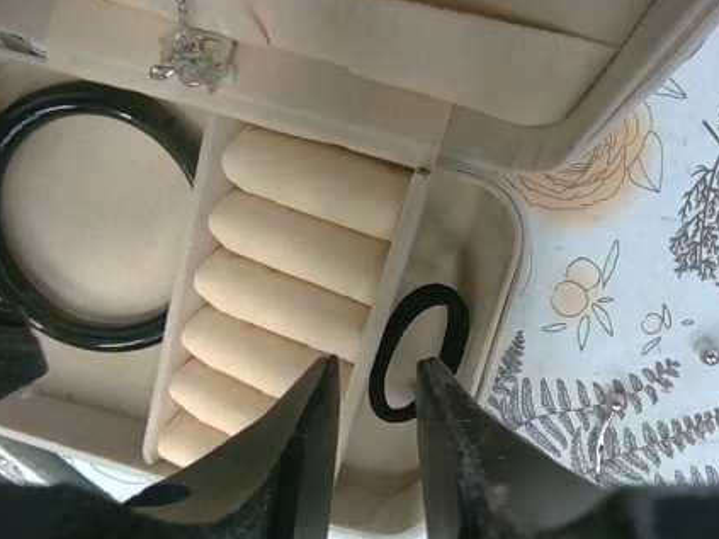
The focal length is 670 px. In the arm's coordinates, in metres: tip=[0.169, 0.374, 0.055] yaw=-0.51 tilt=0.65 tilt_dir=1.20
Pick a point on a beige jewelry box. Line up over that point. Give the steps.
Beige jewelry box: pixel (452, 28)
Where the gripper would land: (388, 343)
Error right in the picture: about 0.015 m
Error up in the picture: about 0.071 m
Picture right, in the arm's axes = (cos(yaw), sin(yaw)) = (cos(-0.51), sin(-0.51)) = (0.873, -0.488)
Picture up, in the arm's axes = (-sin(yaw), cos(yaw)) = (0.488, 0.873)
Move = error right * picture right + error up * picture up = 0.015 * (0.873, -0.488) + 0.071 * (0.488, 0.873) = (0.048, 0.055) m
New position = tip + move = (0.169, 0.374) + (0.048, 0.055) = (0.217, 0.429) m
Length of the move = sqrt(0.048^2 + 0.055^2) = 0.073 m
Lined up before the move (within 0.02 m)? 0.073 >= 0.02, so no
